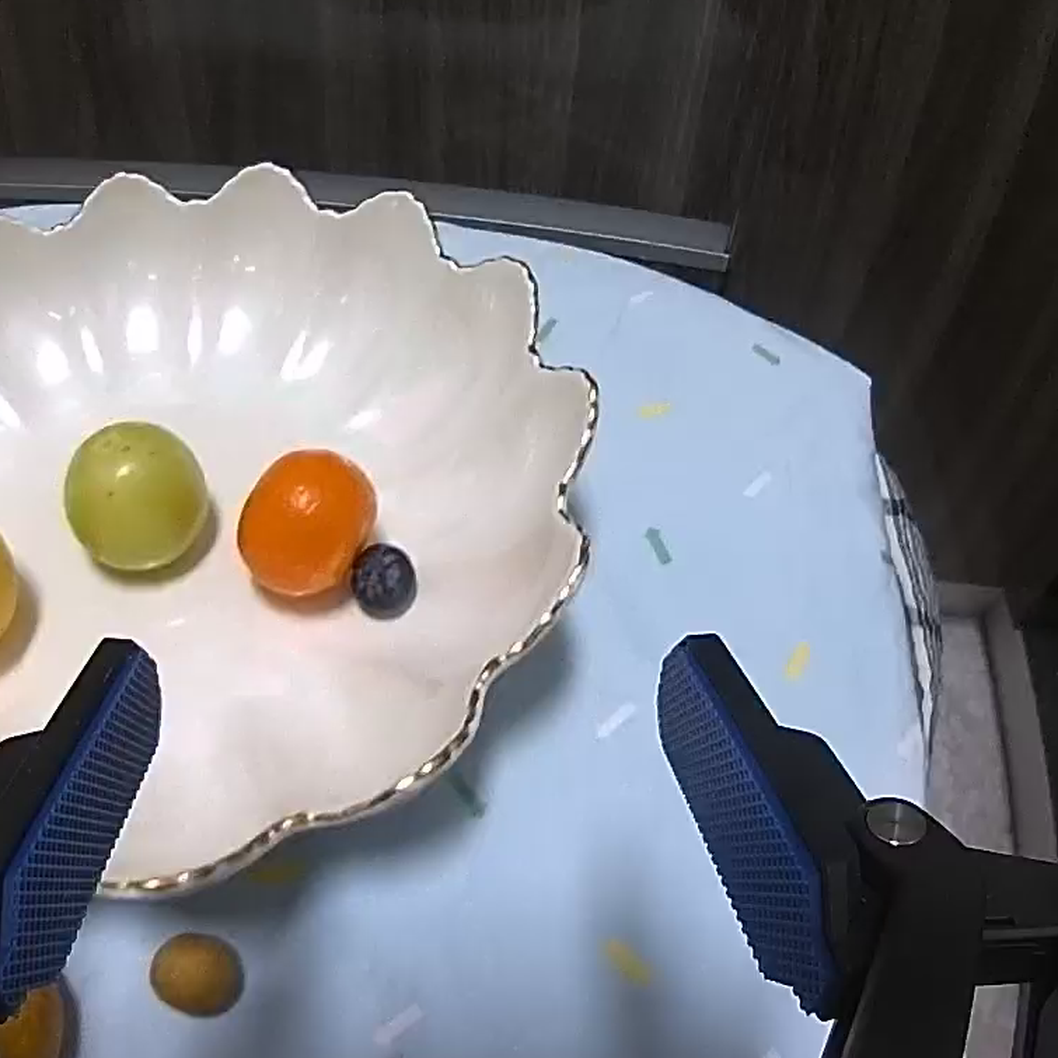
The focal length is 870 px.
1. Estimate the camera's range to the orange @ (306,519). Measure in inches. Leave out the unit.
9.8
2. Would a 0.9 in slot accommodate the orange @ (306,519) widthwise?
nope
